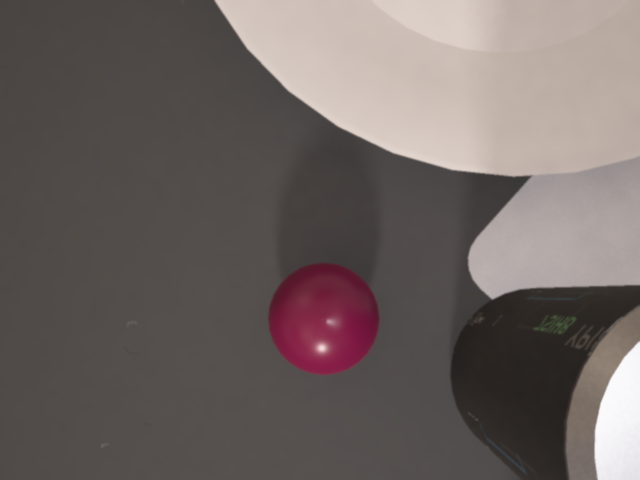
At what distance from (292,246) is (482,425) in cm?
9.8

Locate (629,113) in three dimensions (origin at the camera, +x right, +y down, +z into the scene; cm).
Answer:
(11.5, -4.7, 23.2)

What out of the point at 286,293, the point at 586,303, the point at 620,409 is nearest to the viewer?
the point at 620,409

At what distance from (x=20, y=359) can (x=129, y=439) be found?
2.09 inches

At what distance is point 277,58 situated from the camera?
230 mm

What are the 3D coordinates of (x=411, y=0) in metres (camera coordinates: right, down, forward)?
(0.037, -0.096, 0.251)

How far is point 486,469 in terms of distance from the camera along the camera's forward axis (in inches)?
9.43

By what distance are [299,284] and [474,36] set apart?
124 mm

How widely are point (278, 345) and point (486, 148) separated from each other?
103mm

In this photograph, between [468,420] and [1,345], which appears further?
[1,345]

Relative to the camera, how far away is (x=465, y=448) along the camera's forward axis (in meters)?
0.240

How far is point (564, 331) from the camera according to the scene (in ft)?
0.483

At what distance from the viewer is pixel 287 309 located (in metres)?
0.210

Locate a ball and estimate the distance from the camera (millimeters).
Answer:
(323, 318), 205 millimeters

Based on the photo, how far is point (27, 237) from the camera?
0.248 metres

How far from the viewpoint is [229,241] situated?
0.812 feet

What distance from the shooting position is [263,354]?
9.59 inches

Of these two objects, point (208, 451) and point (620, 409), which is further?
point (208, 451)
